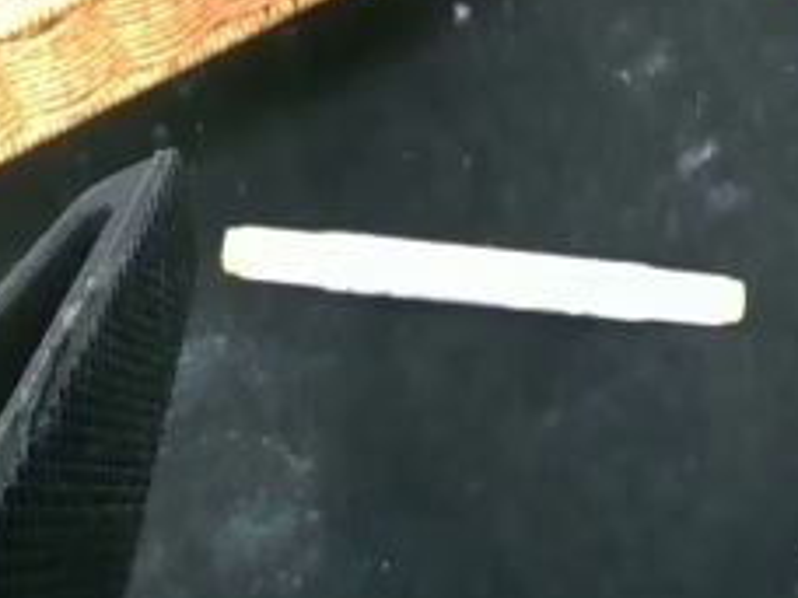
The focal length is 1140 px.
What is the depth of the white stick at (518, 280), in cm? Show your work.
Actual size ≈ 15.3 cm
Opposite edges: (226, 250), (744, 304)
Apparent size = √((744 − 226)² + (304 − 250)²) = 521 px
Depth = focal length × actual size ÷ apparent size = 1140 × 15.3 ÷ 521 = 33.5 cm
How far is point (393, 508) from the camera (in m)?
0.31
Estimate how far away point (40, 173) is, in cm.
33.5
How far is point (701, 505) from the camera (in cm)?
32.6
